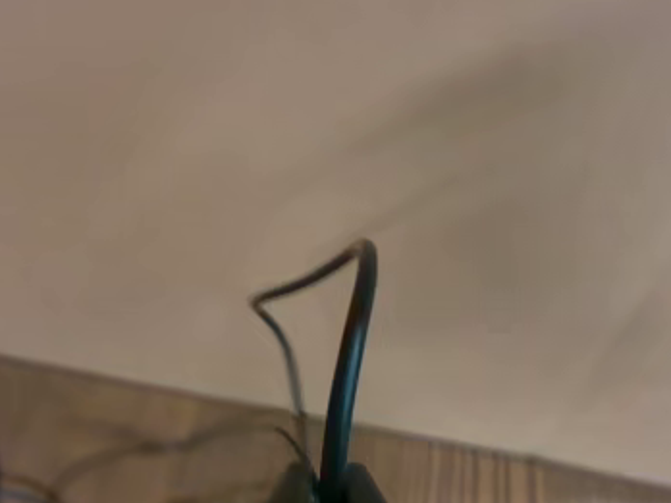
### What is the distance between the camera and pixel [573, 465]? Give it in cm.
Somewhere near 46.7 centimetres.

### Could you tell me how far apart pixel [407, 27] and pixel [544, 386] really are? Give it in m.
Close to 0.253 metres.

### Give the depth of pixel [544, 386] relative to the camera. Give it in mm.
I'd estimate 383 millimetres.

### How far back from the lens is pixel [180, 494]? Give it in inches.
I'd estimate 17.7 inches.

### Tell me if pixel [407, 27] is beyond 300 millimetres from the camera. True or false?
False

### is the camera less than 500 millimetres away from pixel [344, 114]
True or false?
True

